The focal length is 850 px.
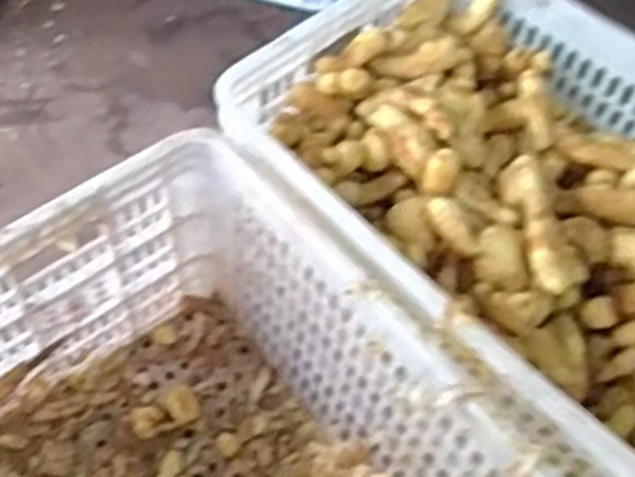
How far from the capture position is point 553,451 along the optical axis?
720mm

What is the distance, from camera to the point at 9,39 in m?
1.222

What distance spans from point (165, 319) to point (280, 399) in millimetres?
158

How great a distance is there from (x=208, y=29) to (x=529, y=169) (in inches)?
24.08

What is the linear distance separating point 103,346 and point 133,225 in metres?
0.188

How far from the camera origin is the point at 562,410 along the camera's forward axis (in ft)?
2.181

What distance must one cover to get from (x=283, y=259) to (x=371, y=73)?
0.768 ft

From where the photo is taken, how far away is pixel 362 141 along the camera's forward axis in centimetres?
85.5

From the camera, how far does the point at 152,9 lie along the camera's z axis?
1.284 meters

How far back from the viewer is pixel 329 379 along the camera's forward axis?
850 mm

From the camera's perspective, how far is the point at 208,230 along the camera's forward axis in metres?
0.877

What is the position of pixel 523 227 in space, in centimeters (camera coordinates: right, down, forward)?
(17.9, -1.4, 81.9)

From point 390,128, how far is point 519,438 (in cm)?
33.2

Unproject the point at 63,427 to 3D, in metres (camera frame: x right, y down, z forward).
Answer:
(-0.271, 0.197, 0.885)

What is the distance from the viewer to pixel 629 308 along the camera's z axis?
2.697ft

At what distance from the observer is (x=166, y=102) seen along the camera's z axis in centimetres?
116.9

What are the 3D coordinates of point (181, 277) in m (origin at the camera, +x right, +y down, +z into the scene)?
(-0.156, 0.042, 0.937)
